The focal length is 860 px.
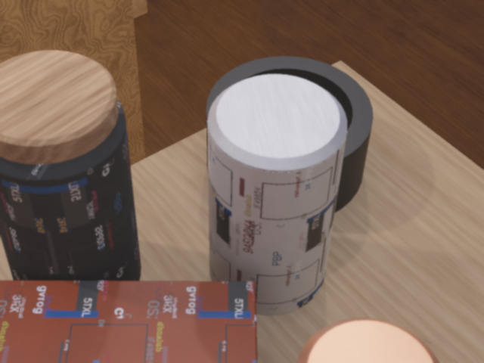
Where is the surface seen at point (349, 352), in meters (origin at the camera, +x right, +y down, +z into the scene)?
(0.038, 0.060, 0.301)

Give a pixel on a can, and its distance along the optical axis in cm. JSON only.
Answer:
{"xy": [274, 187], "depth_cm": 39.1}

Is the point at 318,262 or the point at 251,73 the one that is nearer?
the point at 318,262

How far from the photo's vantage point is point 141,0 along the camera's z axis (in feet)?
6.540

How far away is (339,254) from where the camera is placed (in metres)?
0.501

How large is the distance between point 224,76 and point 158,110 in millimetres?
1279

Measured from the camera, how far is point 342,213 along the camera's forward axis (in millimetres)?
523

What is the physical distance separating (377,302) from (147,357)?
14.7 cm

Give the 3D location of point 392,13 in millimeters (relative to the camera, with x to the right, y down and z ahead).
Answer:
(360, -401, 2053)

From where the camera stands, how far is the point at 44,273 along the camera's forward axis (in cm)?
42.4

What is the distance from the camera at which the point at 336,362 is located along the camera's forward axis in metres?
0.298

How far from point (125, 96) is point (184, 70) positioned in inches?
36.47

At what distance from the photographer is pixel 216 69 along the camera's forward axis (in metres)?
1.898

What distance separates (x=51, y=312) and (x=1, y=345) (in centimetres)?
2.8

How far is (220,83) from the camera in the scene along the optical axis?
0.530 m

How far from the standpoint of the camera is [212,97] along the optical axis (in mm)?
521

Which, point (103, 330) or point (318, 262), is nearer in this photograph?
point (103, 330)

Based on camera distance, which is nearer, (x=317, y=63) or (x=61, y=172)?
(x=61, y=172)
